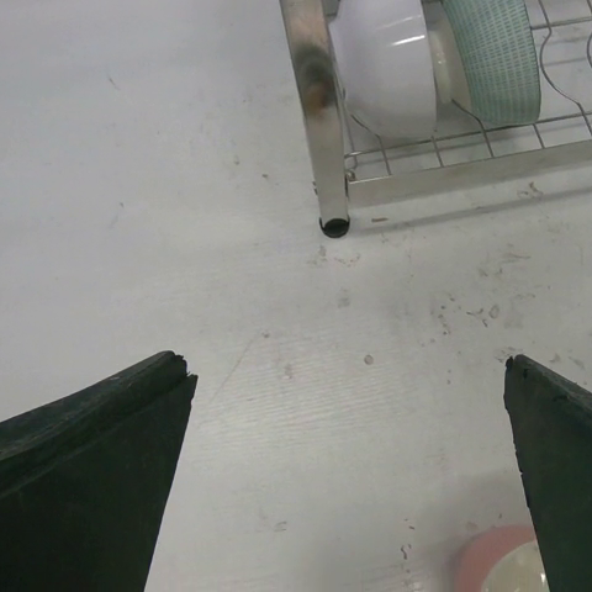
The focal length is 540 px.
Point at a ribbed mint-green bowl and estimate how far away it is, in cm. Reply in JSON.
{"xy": [508, 49], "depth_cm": 31.6}
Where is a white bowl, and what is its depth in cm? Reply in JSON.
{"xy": [378, 30], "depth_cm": 30.7}
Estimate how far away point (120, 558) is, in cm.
10.7
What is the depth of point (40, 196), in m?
0.419
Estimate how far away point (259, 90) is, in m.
0.447
